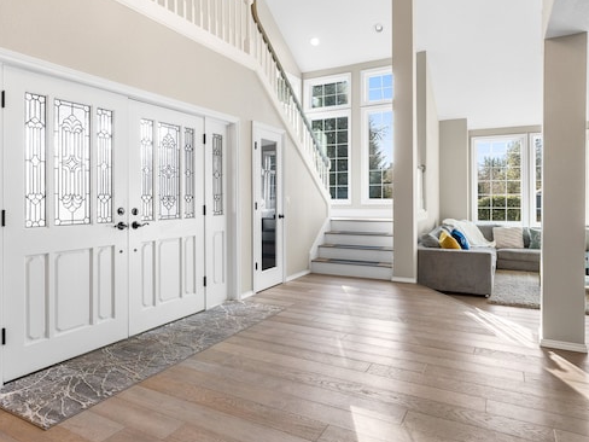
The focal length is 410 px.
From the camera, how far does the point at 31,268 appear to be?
2818 millimetres

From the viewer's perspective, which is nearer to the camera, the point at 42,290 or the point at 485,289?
the point at 42,290

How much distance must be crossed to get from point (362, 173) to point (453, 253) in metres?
3.34

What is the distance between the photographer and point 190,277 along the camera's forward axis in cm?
430

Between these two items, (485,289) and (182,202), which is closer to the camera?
(182,202)

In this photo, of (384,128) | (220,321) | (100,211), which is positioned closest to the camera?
(100,211)

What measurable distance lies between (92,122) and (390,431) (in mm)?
2968

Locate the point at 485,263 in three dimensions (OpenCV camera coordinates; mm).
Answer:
(2387, 526, 5292)

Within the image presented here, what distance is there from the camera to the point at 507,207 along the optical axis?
850cm

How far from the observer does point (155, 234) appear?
3843mm

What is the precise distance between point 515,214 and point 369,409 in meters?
7.31

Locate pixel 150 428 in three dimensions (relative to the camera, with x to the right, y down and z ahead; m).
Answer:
(-0.77, 1.09, 2.24)

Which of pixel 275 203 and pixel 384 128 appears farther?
pixel 384 128

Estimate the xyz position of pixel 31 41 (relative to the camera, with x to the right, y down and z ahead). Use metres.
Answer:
(-1.76, -1.20, 2.66)

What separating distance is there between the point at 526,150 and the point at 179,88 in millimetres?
7262

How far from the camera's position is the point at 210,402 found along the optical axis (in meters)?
2.51

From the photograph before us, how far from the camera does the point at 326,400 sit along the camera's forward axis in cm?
255

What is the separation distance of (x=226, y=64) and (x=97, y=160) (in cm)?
204

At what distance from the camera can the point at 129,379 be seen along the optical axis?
2.81 metres

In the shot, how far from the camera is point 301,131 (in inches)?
265

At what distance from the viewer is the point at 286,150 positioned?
590cm

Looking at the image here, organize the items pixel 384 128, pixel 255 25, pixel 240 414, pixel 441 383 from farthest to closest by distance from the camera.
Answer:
1. pixel 384 128
2. pixel 255 25
3. pixel 441 383
4. pixel 240 414

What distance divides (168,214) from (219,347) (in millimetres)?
1392
